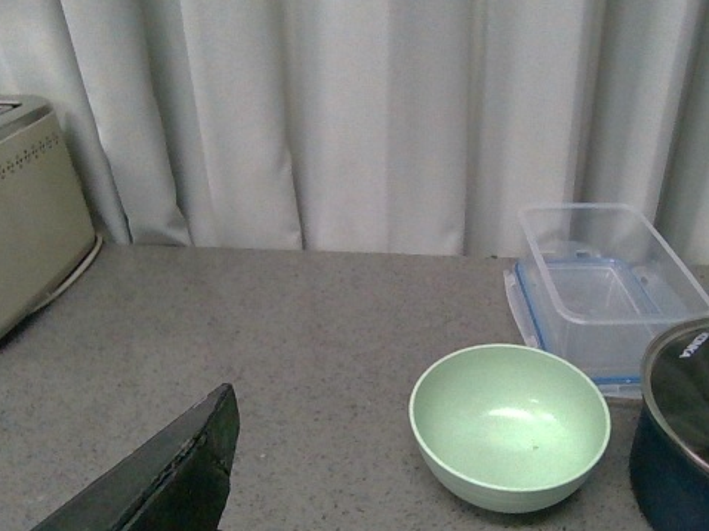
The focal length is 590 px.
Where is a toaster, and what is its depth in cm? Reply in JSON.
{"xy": [24, 237], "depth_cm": 55.8}
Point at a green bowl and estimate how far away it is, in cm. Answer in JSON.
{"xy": [511, 422], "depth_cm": 44.3}
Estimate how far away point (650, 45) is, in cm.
57.1
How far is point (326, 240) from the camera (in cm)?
69.0
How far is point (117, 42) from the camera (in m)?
0.557
